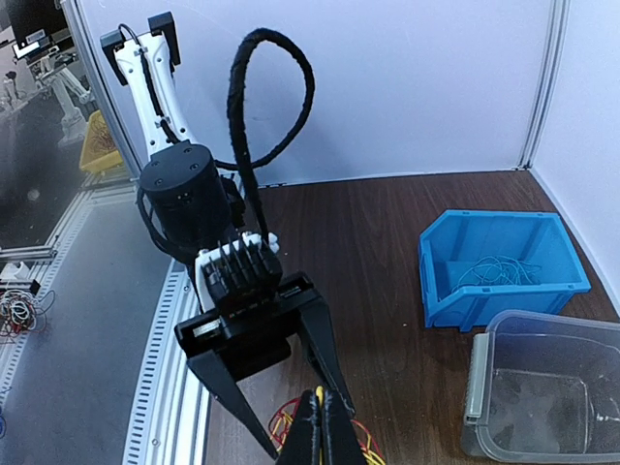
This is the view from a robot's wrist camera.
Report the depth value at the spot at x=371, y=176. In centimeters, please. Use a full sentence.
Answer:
Relative to the camera, the spot at x=371, y=176 sits at a depth of 74.9 cm.
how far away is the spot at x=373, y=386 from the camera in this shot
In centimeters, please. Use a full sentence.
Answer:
The estimated depth of the spot at x=373, y=386 from the camera is 41.1 cm.
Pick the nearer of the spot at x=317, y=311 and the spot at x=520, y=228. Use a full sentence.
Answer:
Between the spot at x=317, y=311 and the spot at x=520, y=228, the one that comes first in depth is the spot at x=317, y=311.
